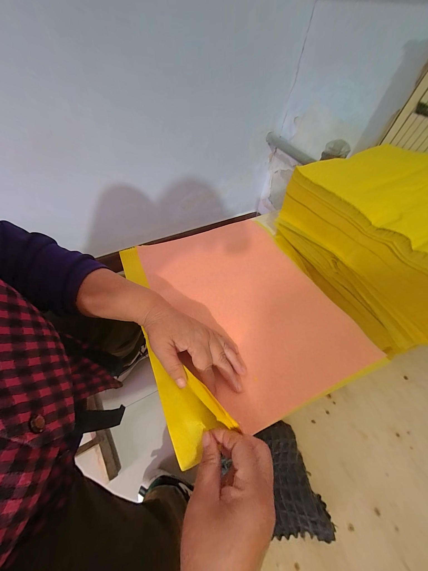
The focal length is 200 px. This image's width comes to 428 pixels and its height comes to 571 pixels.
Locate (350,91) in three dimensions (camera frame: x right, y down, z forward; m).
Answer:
(0.412, -0.584, 0.594)

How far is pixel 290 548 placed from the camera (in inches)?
9.55

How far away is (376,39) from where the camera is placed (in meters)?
0.500

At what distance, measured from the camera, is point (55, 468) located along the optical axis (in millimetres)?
247

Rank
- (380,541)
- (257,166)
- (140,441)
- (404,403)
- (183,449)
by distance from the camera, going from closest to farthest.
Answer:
(183,449), (380,541), (404,403), (140,441), (257,166)

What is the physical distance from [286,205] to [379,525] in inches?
21.15

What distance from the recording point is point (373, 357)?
279mm

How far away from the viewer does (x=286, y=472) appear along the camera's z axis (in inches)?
10.59

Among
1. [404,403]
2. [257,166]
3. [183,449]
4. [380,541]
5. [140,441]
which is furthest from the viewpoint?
[257,166]

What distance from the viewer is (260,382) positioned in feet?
0.853

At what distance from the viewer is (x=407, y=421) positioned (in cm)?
32.6

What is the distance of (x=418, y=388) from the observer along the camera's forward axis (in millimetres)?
359

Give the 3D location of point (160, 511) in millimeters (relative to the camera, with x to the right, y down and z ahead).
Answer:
(-77, 324, 283)

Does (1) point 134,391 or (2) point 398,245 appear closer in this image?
(2) point 398,245

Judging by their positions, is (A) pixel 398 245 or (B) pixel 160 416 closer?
(A) pixel 398 245

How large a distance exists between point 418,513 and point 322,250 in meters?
0.415

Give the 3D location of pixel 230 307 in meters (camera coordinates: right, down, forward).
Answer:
(0.028, 0.038, 0.333)

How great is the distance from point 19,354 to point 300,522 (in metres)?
0.377

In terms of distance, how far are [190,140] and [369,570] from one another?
921 millimetres

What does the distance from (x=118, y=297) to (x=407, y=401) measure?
507 mm

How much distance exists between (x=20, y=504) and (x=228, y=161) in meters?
0.984

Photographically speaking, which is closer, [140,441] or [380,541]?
[380,541]

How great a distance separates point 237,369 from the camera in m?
0.266
